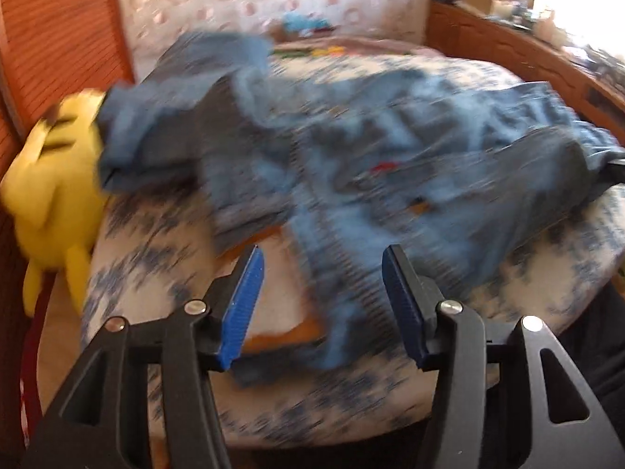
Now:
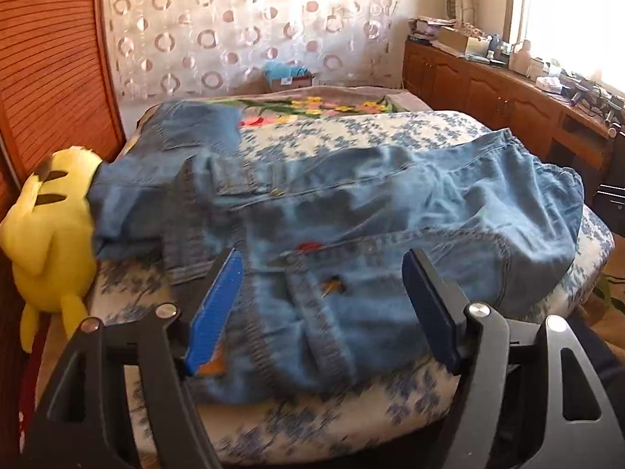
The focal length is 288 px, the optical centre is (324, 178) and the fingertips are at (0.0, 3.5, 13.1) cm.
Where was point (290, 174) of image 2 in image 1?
[342, 93]
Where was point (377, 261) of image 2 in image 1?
[458, 180]
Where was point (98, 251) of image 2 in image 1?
[104, 182]
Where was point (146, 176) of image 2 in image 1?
[163, 99]
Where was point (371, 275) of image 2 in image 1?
[455, 194]
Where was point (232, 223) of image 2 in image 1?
[289, 149]
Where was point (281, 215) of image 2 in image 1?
[347, 135]
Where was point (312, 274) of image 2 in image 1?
[397, 197]
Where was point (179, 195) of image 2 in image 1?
[219, 119]
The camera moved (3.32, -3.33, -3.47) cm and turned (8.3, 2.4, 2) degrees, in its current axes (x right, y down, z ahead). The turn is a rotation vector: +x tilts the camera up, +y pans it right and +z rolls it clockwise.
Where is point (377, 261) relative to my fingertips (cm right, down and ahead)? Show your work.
Same point in image 1: (458, 180)
Lens distortion: too large to triangulate
Estimated depth ≈ 21.8 cm
Right of the camera ≈ 4.2 cm
Down from the camera ≈ 6.6 cm
Offset = (right, down, depth) - fingertips = (4.2, 6.6, 21.8) - (0.0, 3.5, 13.1) = (4.2, 3.1, 8.7) cm
Would the fingertips close on that exact spot? no
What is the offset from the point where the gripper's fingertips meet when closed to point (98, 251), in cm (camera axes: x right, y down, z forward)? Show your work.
Same point in image 1: (104, 182)
Lens distortion: too large to triangulate
Estimated depth ≈ 19.8 cm
Right of the camera ≈ -20.9 cm
Down from the camera ≈ 6.7 cm
Offset = (right, down, depth) - fingertips = (-20.9, 6.7, 19.8) - (0.0, 3.5, 13.1) = (-20.9, 3.2, 6.7) cm
Would the fingertips close on that exact spot? no
